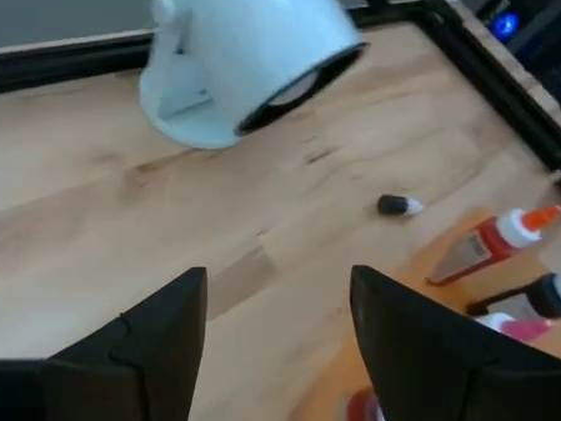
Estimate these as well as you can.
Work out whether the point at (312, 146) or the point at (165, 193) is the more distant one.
Comparing how far the point at (312, 146) and the point at (165, 193) are from the camera, the farther is the point at (312, 146).
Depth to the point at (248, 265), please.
Along the camera's viewing axis, the point at (248, 265) is 310 millimeters out.
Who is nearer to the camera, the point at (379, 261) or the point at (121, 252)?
In the comparison between the point at (379, 261) and the point at (121, 252), the closer to the camera is the point at (121, 252).
